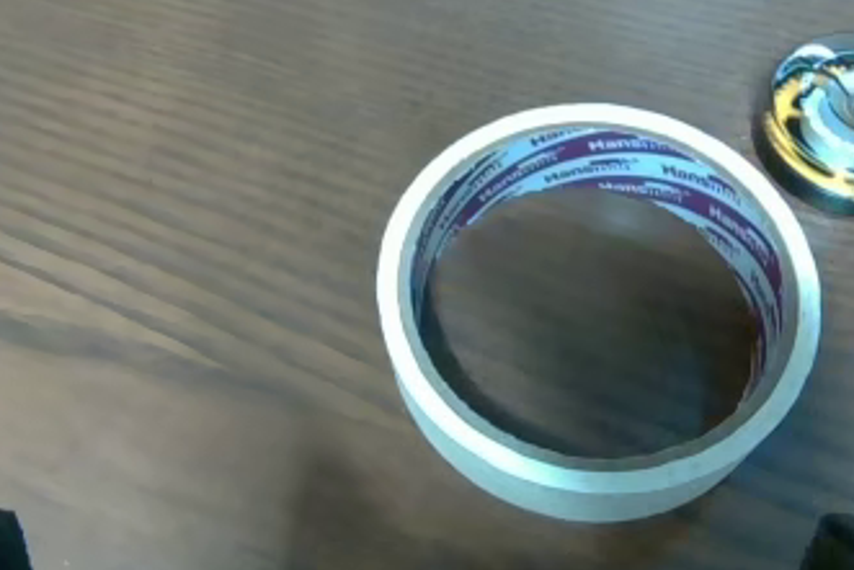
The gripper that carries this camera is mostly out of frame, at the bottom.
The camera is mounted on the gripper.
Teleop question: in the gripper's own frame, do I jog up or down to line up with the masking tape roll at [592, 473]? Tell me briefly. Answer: Go down.
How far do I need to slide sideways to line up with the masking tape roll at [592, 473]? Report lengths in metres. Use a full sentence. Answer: To be in line with the masking tape roll at [592, 473], the fingertips should slide 0.03 metres to the right.
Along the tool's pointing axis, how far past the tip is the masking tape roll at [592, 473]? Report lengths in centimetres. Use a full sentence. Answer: The masking tape roll at [592, 473] lies ahead of the gripper tips, along the gripper axis, by 5 centimetres.
